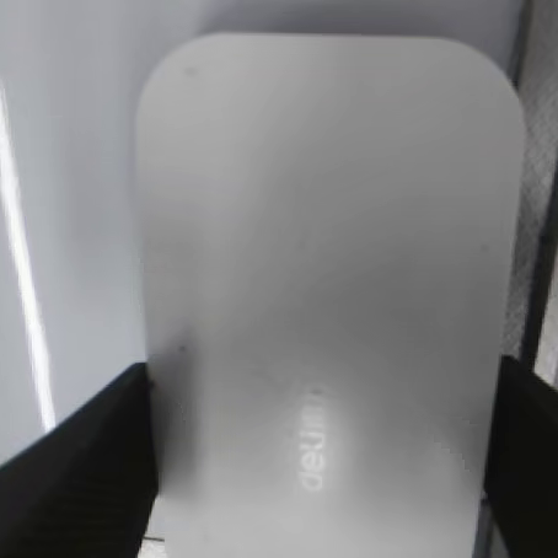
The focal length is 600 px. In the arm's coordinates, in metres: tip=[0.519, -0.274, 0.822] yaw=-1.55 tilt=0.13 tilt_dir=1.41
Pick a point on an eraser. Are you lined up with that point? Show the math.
Eraser: pixel (323, 307)
Where the gripper would land: (319, 399)
Gap right in the picture ~ 0.003 m
Gap up in the picture ~ 0.027 m
Picture right, in the arm's axes = (cos(yaw), sin(yaw)) = (cos(-1.55), sin(-1.55)) = (0.021, -1.000)
Picture up, in the arm's axes = (-sin(yaw), cos(yaw)) = (1.000, 0.021)
Move = gap right * picture right + gap up * picture up = 0.003 * (0.021, -1.000) + 0.027 * (1.000, 0.021) = (0.027, -0.002) m
Goal = tip + move = (0.519, -0.274) + (0.027, -0.002) = (0.546, -0.276) m
Distance to move = sqrt(0.027**2 + (-0.002)**2) = 0.027 m
Lined up (within 0.02 m)? 0.027 >= 0.02, so no
